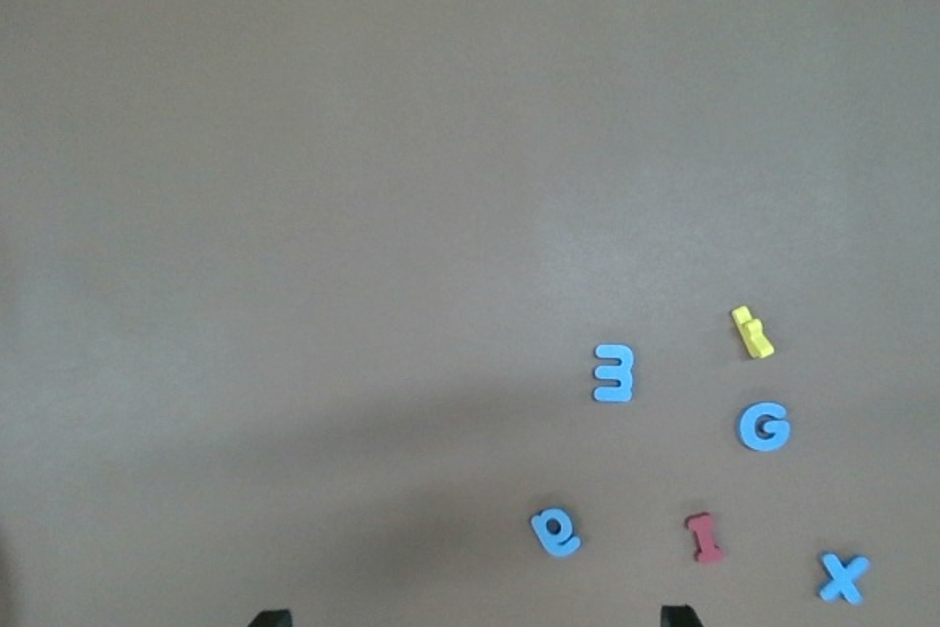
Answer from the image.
[request] If this photo were rotated a quarter turn clockwise, which part would the blue X-shaped letter seen at [844, 576] end up in, top or bottom?
[reply] bottom
[request] On the horizontal interval spanning the centers of the small blue letter seen at [560, 543] and the blue X-shaped letter seen at [844, 576], which end, right or left, is the blue X-shaped letter seen at [844, 576] at?
[reply] right
